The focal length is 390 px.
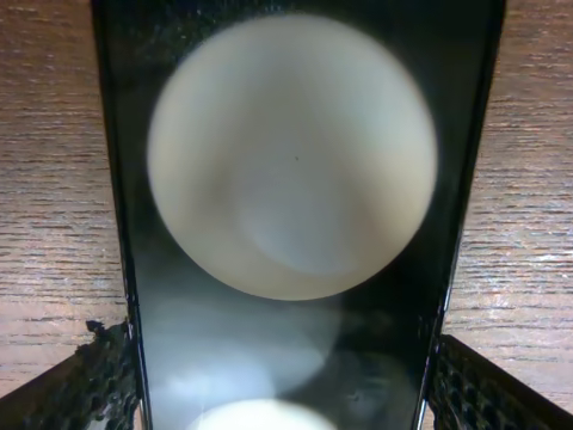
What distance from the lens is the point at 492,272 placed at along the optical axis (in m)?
0.112

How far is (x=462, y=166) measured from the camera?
0.094 metres

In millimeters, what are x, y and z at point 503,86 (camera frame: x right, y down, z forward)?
(50, -29, 88)

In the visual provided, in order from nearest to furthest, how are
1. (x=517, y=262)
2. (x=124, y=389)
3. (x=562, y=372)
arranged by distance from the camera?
(x=124, y=389), (x=517, y=262), (x=562, y=372)

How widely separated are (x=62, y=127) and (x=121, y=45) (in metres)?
0.029

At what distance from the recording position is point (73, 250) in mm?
113

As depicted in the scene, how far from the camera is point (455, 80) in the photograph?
0.276ft

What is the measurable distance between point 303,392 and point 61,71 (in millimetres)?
100

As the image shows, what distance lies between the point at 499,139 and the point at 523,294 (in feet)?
0.169

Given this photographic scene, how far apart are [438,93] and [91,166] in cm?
8.7

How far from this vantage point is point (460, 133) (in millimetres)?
90

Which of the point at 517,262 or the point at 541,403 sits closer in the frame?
the point at 541,403

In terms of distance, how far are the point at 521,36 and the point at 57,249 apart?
13.1 cm

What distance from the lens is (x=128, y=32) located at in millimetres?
79

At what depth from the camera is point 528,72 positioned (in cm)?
8.6

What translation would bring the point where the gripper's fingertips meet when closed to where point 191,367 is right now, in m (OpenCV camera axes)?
(-0.025, 0.006, 0.005)

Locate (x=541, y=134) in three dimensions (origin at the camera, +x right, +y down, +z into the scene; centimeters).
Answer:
(6.2, -2.0, 9.3)

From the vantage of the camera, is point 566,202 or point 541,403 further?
point 566,202

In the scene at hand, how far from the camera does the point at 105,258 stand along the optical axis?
11.4cm

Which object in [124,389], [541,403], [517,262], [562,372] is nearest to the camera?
[541,403]

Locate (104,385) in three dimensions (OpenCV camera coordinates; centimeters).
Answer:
(-3.7, 3.5, 7.8)

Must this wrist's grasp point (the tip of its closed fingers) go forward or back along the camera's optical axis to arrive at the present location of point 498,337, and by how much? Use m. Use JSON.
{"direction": "forward", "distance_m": 0.028}

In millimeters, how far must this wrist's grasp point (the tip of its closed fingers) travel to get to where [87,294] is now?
67

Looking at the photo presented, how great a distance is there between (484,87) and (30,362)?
0.540 ft

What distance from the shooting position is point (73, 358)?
0.245ft

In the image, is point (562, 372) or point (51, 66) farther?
point (562, 372)

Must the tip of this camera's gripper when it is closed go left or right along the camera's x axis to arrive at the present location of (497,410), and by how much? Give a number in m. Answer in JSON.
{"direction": "right", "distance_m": 0.037}
